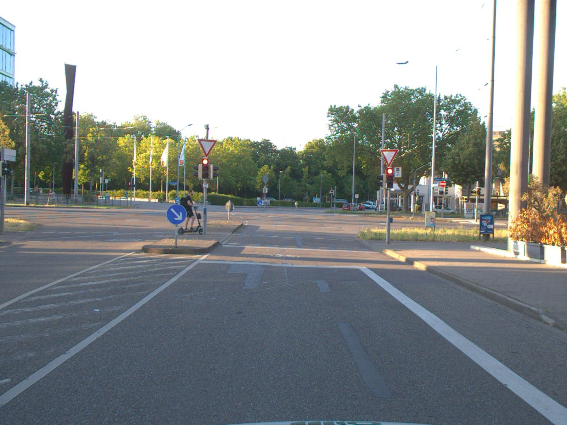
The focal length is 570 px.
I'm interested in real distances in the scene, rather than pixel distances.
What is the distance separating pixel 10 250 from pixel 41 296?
10.6 m

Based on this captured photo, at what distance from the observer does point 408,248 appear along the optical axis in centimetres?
2075

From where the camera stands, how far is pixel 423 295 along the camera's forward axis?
10.2 meters

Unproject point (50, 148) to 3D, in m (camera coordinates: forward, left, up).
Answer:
(80.31, 32.12, 8.49)

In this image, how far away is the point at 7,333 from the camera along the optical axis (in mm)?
6925

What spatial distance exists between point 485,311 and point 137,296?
5582 mm

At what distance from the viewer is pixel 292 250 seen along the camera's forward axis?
771 inches

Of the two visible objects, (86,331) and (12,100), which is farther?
(12,100)

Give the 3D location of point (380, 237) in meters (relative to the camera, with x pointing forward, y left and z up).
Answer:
(26.78, -4.59, -1.13)

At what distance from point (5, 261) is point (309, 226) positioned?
75.3 ft

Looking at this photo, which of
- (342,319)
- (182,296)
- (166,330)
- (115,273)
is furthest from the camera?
(115,273)

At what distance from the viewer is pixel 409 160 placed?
7348 cm

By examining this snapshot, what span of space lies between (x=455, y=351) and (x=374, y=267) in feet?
28.9

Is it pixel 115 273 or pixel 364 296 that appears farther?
pixel 115 273

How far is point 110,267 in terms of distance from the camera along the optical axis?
44.0 feet

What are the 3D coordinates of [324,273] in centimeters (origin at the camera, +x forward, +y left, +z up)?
(1314, -94, -135)

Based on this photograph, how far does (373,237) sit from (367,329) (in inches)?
774

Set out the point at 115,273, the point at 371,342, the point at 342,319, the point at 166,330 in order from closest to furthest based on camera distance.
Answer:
the point at 371,342 < the point at 166,330 < the point at 342,319 < the point at 115,273

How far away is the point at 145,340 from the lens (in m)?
6.60

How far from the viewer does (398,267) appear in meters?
15.1

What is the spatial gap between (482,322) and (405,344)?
183 centimetres

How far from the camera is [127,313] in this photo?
809 centimetres

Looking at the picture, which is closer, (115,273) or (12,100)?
(115,273)
